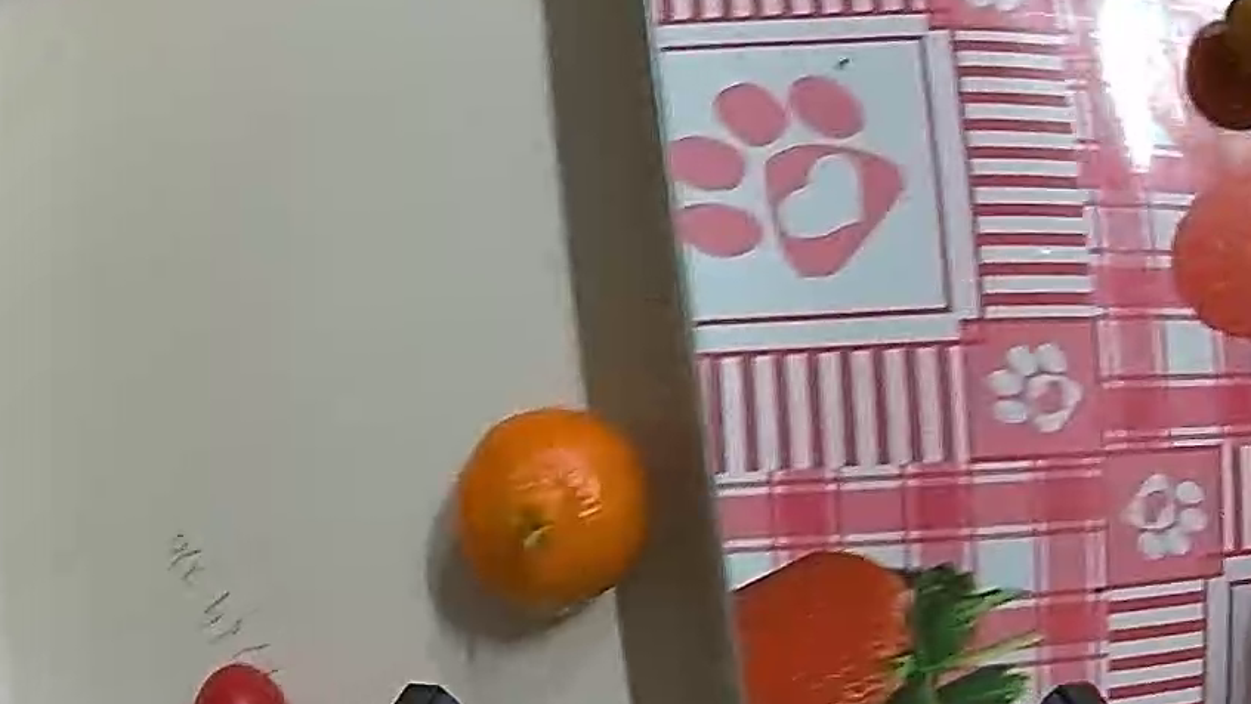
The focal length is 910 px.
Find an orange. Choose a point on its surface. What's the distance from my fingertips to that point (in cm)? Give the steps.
Where the fingertips would meet: pixel (746, 699), depth ≈ 13.1 cm
Orange: pixel (550, 491), depth ≈ 15.4 cm
Ahead = object depth − fingertip depth = 15.4 − 13.1 = 2.3 cm
Right of the fingertips ≈ -3.4 cm
Down from the fingertips ≈ -3.0 cm
Total distance = √(ahead² + right² + down²) = √(2.3² + (-3.4)² + (-3.0)²) = 5.1 cm
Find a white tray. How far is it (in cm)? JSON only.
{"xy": [271, 132], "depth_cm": 18.1}
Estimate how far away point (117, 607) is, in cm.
18.3
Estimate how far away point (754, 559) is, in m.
0.185
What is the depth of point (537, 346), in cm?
18.2
